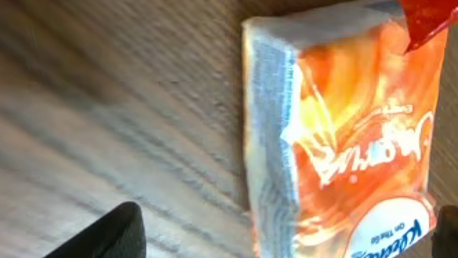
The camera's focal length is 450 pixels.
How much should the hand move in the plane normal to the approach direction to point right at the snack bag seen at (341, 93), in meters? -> Right 0.01 m; up 0.02 m.
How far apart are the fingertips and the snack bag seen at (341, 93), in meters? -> 0.03 m.
